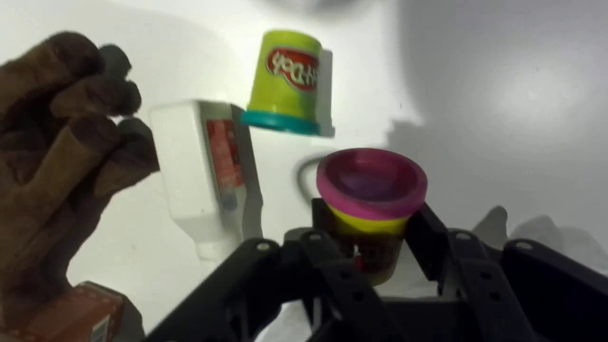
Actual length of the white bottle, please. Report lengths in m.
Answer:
0.100 metres
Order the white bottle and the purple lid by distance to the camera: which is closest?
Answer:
the purple lid
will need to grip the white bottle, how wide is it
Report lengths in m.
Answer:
0.051 metres
